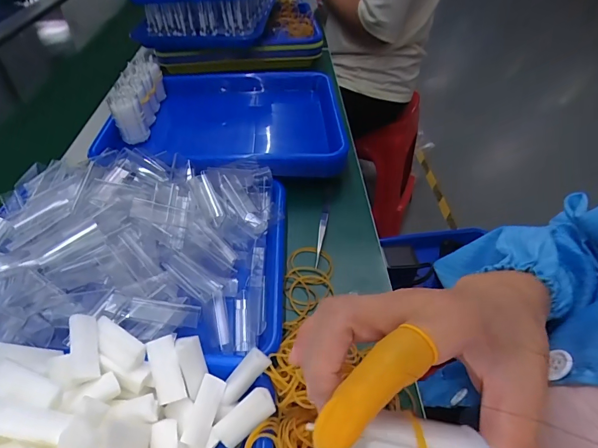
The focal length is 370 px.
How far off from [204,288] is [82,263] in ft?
0.356

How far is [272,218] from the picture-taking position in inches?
16.35

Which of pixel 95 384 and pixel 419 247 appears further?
pixel 419 247

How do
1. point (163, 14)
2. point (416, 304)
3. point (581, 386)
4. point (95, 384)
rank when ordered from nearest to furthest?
1. point (416, 304)
2. point (581, 386)
3. point (95, 384)
4. point (163, 14)

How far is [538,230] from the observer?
0.292 m

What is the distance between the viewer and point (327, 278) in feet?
1.269

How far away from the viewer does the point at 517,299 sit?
0.221m

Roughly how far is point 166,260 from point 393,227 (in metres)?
1.315

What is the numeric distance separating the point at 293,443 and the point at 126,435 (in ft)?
0.360

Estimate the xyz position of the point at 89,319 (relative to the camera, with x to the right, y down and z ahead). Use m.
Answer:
(-0.155, 0.071, 0.262)

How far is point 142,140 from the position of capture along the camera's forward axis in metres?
0.507

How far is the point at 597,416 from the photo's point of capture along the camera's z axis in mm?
201

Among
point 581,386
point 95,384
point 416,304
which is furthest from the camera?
point 95,384

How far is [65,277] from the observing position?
30.5cm

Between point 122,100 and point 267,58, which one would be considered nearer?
point 122,100

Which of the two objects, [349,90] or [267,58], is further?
[349,90]

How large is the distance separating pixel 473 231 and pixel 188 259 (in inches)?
25.48

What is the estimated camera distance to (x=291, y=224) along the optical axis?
48.9 cm

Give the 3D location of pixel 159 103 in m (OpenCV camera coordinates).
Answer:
(-0.232, -0.200, 0.595)

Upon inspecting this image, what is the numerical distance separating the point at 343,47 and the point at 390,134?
318 millimetres

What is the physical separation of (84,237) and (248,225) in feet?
0.512

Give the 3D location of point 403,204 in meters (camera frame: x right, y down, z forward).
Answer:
(0.404, -0.076, 1.489)

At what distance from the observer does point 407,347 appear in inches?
6.24
